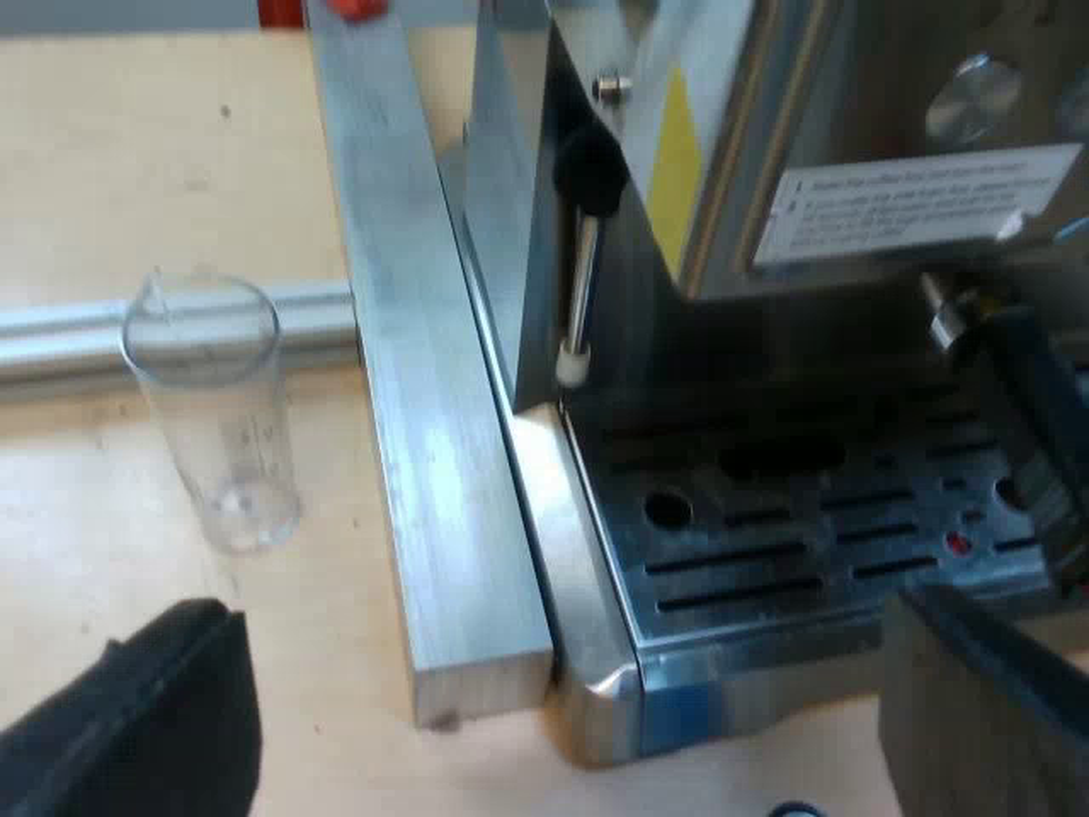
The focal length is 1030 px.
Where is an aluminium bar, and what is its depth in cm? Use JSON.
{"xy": [426, 426], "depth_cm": 41.9}
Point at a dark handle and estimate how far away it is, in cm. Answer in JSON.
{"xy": [1038, 426], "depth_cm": 25.6}
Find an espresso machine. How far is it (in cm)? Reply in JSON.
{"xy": [800, 171], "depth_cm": 20.4}
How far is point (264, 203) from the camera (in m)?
0.553
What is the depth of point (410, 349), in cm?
44.2
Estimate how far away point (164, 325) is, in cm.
37.1
